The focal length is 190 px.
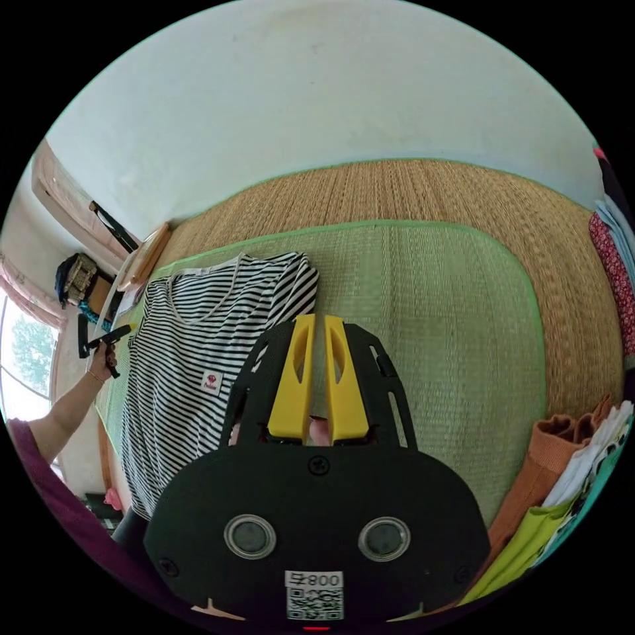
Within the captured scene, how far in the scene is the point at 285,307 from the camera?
0.265 m

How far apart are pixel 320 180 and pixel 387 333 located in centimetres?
45.9

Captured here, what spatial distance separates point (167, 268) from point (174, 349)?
0.444 metres

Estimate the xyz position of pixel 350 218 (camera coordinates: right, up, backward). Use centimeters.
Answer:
(6.3, 20.8, -33.5)

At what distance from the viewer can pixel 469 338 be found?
19.0 centimetres

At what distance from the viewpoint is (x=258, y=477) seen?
40 millimetres

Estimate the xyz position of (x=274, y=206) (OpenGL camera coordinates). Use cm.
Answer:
(-12.3, 32.0, -44.3)

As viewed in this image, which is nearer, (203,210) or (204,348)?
(204,348)

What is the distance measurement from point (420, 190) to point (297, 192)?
317 millimetres

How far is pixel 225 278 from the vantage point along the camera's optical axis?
383 millimetres

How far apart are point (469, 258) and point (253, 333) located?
14.60 inches

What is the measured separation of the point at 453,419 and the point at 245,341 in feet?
1.038

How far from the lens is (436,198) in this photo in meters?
0.291

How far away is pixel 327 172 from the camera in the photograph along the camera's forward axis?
0.437 m

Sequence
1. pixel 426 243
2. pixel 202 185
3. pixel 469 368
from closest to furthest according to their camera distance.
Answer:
1. pixel 469 368
2. pixel 426 243
3. pixel 202 185

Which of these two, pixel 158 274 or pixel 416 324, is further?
pixel 158 274

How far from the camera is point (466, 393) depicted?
169mm

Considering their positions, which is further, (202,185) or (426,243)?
(202,185)

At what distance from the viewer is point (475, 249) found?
22.6 cm

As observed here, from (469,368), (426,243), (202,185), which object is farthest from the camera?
(202,185)

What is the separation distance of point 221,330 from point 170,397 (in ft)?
0.699

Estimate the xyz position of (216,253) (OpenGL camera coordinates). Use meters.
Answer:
(-0.290, 0.194, -0.454)

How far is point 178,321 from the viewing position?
39.9 centimetres
